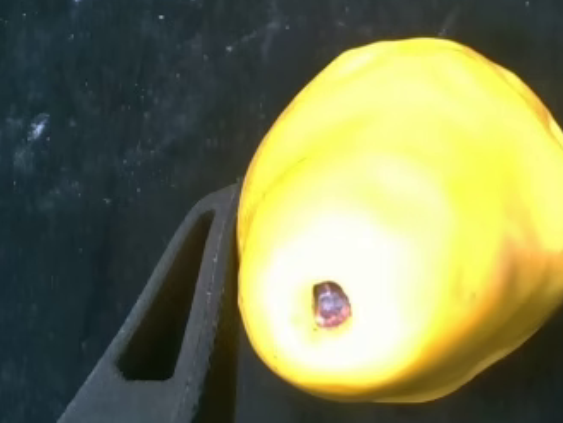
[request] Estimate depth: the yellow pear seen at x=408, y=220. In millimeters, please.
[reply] 83 mm
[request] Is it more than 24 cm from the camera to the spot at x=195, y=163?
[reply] No
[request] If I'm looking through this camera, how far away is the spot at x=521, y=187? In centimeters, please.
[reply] 9.4 cm
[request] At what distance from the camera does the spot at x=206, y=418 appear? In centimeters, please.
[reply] 9.3 cm
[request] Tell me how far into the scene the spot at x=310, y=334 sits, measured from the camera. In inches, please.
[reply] 3.4 in
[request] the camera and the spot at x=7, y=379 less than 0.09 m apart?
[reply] No
